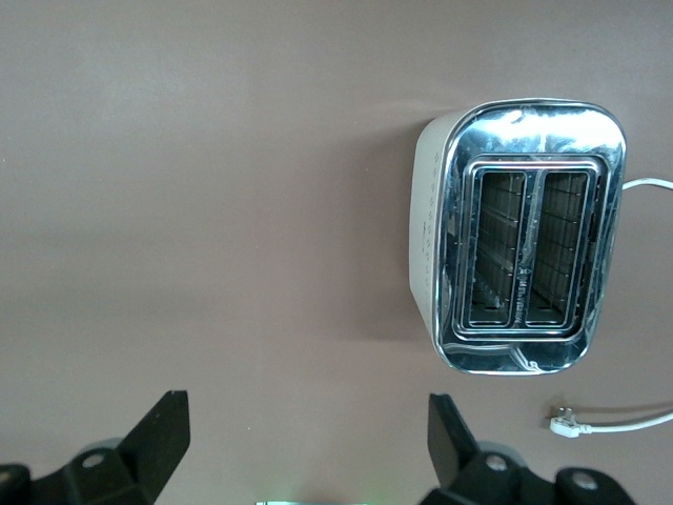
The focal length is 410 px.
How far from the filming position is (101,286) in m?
0.559

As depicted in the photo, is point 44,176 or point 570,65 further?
point 44,176

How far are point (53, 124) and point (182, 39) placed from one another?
0.197 meters

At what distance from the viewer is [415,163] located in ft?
1.582

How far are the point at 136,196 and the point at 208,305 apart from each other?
0.567ft

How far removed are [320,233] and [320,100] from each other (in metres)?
0.164

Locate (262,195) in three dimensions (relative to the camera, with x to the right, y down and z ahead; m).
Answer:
(-0.098, -0.076, 0.522)

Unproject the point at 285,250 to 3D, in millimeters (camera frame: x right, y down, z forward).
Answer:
(-71, -5, 541)

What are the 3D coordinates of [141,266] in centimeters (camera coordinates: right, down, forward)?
(-26.9, 1.7, 55.1)

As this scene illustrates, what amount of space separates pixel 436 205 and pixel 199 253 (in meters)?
0.336

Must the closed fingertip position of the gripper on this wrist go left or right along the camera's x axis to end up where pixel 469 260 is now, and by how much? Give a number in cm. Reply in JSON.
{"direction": "right", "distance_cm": 12.4}

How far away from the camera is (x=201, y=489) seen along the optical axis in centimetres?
65.0

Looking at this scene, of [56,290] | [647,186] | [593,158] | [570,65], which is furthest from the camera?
[56,290]

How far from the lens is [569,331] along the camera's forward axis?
0.369 m

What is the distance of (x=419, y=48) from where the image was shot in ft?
1.558

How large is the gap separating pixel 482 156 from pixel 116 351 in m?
0.555

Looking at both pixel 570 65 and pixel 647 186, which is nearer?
pixel 570 65

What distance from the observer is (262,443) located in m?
0.624

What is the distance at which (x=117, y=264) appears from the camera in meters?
0.551

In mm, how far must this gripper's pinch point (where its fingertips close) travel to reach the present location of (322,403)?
468

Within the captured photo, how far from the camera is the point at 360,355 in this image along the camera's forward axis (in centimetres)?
58.0

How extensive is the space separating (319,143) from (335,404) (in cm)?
37.4

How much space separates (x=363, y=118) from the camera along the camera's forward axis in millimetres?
496

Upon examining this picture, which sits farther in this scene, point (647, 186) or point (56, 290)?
point (56, 290)

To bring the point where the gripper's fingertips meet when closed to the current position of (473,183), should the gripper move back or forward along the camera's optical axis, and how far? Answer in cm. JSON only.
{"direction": "forward", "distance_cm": 17.2}

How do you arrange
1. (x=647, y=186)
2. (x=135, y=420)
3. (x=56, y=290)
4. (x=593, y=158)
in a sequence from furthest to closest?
(x=135, y=420) → (x=56, y=290) → (x=647, y=186) → (x=593, y=158)

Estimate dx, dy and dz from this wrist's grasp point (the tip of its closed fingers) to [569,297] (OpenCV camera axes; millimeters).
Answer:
(220, -21, 204)
